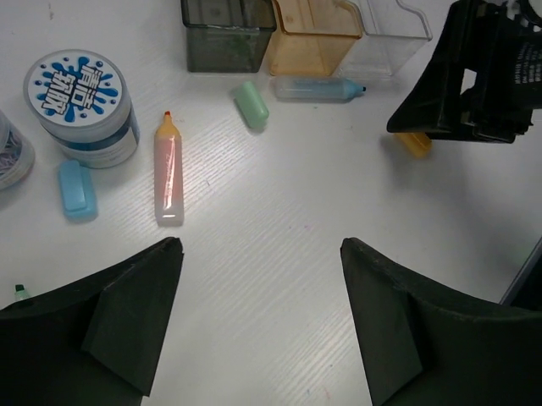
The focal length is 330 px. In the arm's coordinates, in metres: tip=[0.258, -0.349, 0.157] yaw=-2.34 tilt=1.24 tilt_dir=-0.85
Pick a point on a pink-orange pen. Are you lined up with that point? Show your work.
Pink-orange pen: at (168, 194)
Going straight down, the gripper lands at: (226, 281)
Gap right in the image ≈ -0.054 m
Gap up in the image ≈ 0.069 m
Image right, in the arm's axes = (cos(yaw), sin(yaw)) = (cos(-2.34), sin(-2.34)) = (-0.696, -0.718)
Image up, in the arm's axes = (-sin(yaw), cos(yaw)) = (0.718, -0.696)
Move = gap right × image right + gap up × image up = -0.054 × (-0.696, -0.718) + 0.069 × (0.718, -0.696) = (0.087, -0.009) m
New position = tip + move = (0.258, -0.349) + (0.087, -0.009) = (0.345, -0.358) m
Length of the move = √(0.087² + (-0.009)²) = 0.087 m
Lined up (within 0.02 m)? 0.087 ≥ 0.02, so no
